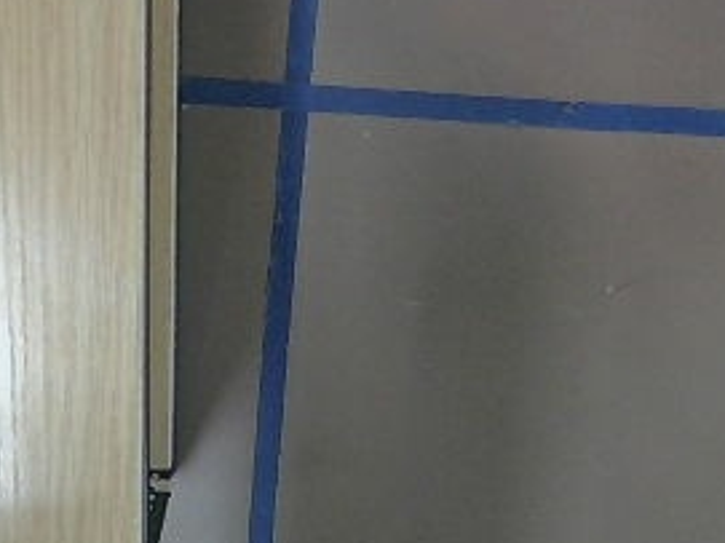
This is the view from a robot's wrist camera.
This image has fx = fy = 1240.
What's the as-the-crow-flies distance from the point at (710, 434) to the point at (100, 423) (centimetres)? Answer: 24.2 cm
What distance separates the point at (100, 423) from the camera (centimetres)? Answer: 39.8 cm
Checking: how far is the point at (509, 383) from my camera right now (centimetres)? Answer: 48.9 cm
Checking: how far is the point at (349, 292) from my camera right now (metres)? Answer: 0.480 m
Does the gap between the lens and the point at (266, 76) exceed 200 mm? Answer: Yep
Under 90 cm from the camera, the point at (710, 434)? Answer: Yep
